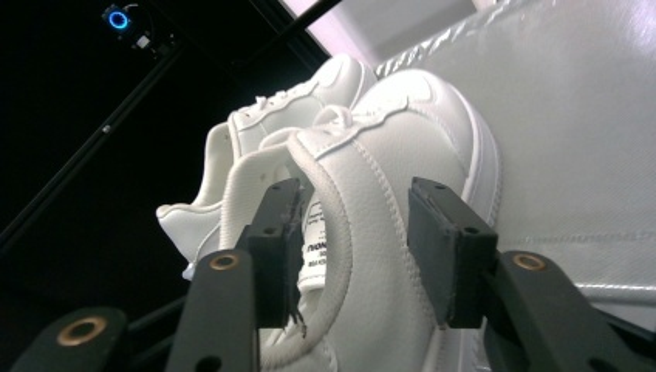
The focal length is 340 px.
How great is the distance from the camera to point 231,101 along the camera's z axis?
147.3 cm

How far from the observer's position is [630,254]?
135mm

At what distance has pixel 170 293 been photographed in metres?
1.22

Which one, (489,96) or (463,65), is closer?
(489,96)

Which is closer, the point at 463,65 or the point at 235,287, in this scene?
the point at 235,287

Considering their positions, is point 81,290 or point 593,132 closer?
point 593,132

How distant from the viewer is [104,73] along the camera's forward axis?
1132 millimetres

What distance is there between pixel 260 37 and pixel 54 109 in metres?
0.81

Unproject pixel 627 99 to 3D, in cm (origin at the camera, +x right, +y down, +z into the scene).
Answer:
(15.9, -4.5, 17.7)

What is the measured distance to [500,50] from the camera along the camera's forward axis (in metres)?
0.27

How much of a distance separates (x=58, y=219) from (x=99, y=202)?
11.7 cm

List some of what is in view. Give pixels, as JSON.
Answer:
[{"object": "shoe", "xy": [403, 192]}]

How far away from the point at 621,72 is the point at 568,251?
0.12 meters

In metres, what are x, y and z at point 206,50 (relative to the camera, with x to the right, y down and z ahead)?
(-0.471, -0.526, 1.306)

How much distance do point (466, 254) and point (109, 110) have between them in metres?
1.33

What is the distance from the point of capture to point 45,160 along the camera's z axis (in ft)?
3.23

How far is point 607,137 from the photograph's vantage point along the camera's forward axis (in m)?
0.17

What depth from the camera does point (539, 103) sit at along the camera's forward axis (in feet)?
0.70
